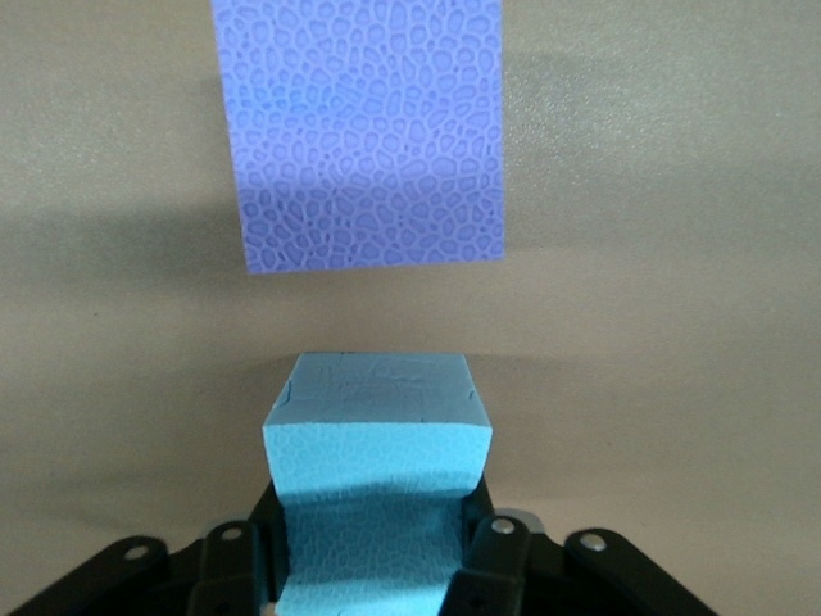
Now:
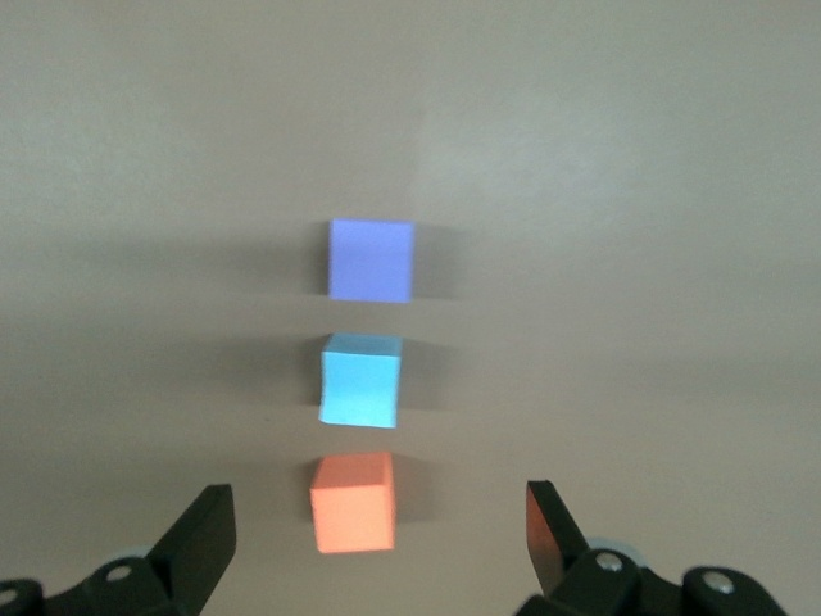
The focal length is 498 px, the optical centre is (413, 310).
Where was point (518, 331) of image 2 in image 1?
[728, 317]
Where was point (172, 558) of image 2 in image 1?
on the gripper
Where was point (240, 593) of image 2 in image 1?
out of view
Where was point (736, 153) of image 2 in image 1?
out of view
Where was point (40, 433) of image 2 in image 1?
out of view
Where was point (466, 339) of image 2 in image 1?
[604, 347]
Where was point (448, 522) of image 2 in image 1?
out of view
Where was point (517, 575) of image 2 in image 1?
out of view
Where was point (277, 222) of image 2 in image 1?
[102, 94]
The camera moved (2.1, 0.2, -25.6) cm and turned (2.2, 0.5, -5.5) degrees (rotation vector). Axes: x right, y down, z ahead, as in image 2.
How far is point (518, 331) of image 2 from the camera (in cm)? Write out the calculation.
Match in image 1: (728, 317)
Lens distortion: small
With the camera's turn undone = (728, 317) rotated by (-2.2, -0.5, 5.5) degrees = (720, 366)
Disparity in x = 720 - 518 = 202 px
Pixels from centre = 720 - 413 = 307 px
Depth = (focal length · move right - pixels from centre · move ahead) / disparity = (498 · 2.1 - 307 · (-25.6)) / 202 = (1045.8 - (-7859.2)) / 202 = 8905 / 202 = 44.1 cm
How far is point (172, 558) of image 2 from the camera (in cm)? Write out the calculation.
Match in image 1: it moves with the camera, so can't triangulate
Depth by eye ≈ 11.3 cm
